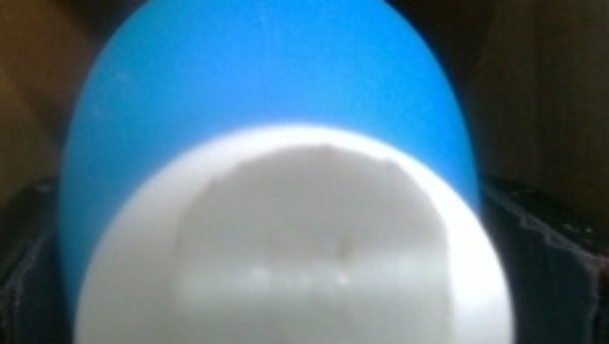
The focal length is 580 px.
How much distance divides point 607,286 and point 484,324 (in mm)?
16

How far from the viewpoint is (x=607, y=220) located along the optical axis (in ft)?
0.251

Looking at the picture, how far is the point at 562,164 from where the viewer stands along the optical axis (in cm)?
8.3

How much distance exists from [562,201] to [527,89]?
0.025 meters

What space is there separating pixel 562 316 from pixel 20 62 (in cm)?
9.7

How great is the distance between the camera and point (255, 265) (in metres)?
0.060

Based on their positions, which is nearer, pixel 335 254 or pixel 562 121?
pixel 335 254

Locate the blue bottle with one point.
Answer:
(263, 102)

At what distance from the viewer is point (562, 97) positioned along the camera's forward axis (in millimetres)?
94

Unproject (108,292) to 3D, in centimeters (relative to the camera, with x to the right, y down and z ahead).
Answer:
(-2.1, 1.3, 5.8)

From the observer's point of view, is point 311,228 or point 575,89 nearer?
point 311,228

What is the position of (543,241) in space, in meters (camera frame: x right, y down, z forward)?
(0.030, 0.009, 0.078)

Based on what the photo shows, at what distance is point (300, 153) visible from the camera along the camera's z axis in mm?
61

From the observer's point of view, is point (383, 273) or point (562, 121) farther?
point (562, 121)

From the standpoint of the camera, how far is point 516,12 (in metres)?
0.102

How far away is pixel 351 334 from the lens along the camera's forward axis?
61 millimetres

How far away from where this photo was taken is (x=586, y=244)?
0.243ft

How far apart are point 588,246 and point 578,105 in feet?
0.084
